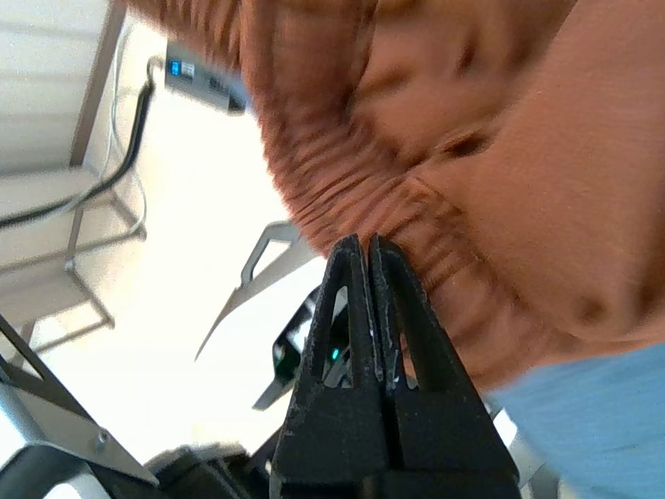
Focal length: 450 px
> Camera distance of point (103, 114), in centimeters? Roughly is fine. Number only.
133
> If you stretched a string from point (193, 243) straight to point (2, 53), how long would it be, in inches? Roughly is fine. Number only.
24
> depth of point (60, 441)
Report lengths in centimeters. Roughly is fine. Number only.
29
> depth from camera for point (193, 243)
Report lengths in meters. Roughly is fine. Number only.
1.28
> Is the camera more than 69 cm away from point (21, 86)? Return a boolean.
True
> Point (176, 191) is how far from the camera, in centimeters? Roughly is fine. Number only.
127
